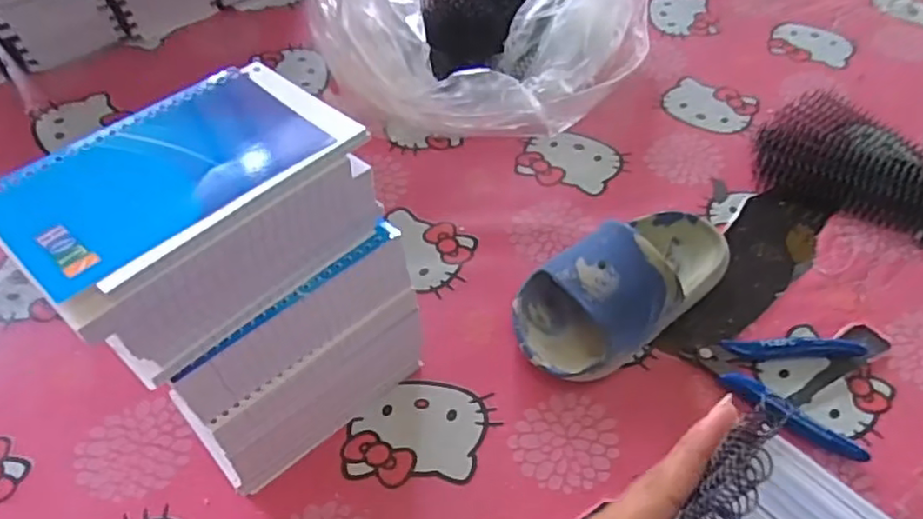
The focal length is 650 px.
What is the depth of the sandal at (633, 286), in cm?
43.5
